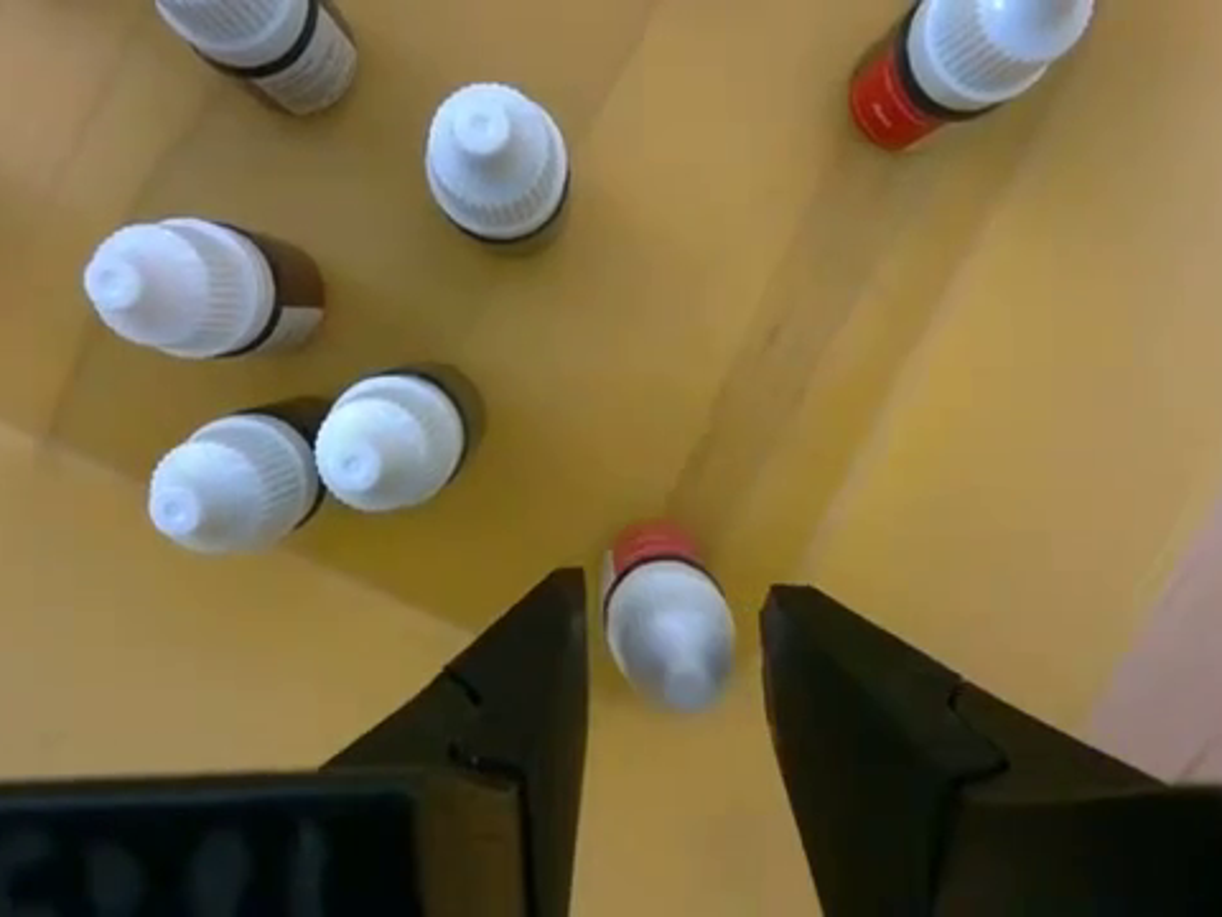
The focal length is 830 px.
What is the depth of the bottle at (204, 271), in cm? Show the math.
True size ≈ 1.7 cm
Edge pixels: (204, 220), (204, 357)
Apparent size = 357 - 220 = 137 px
Distance from the camera = focal length · true size / apparent size = 830 · 1.7 / 137 = 10.3 cm
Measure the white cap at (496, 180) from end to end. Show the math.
True size ≈ 1.9 cm
Edge pixels: (496, 85), (496, 238)
Apparent size = 238 - 85 = 153 px
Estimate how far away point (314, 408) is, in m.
0.135
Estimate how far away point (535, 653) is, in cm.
7.9
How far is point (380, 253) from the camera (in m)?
0.138
